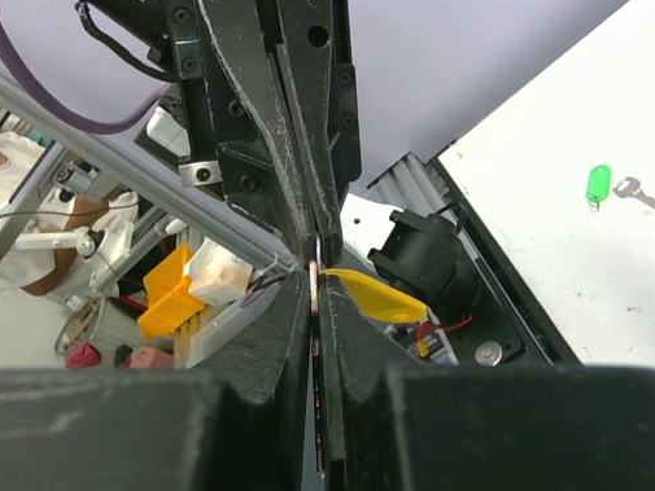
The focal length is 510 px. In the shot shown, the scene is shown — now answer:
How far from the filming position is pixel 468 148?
73.3 centimetres

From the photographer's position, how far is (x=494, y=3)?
676mm

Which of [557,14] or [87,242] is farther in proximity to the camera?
[87,242]

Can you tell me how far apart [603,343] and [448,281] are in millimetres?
153

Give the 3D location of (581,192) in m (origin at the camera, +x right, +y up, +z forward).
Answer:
(0.286, 0.060, 0.571)

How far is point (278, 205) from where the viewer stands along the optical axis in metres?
0.182

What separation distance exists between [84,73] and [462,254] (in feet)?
1.692

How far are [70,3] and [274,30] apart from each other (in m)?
0.535

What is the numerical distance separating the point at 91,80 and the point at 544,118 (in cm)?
59.0

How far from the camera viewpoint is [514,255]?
0.591m

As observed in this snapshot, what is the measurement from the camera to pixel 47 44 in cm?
60.3

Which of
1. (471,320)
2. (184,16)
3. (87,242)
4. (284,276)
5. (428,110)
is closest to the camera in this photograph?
(184,16)

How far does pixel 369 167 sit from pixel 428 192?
0.122m

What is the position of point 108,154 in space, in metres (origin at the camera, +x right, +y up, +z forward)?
(-0.292, 0.121, 0.672)

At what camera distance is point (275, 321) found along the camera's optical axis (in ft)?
0.342

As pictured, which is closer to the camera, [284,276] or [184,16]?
[184,16]

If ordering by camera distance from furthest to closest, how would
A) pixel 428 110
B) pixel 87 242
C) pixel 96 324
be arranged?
pixel 96 324 → pixel 87 242 → pixel 428 110

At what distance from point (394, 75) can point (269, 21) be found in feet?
1.899

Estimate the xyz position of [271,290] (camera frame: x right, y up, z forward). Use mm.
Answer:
(-94, -76, 869)

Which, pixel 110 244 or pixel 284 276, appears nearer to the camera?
pixel 284 276

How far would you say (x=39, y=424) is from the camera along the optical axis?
1.25 inches

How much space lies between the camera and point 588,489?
3.0 cm

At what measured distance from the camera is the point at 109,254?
1.360 metres
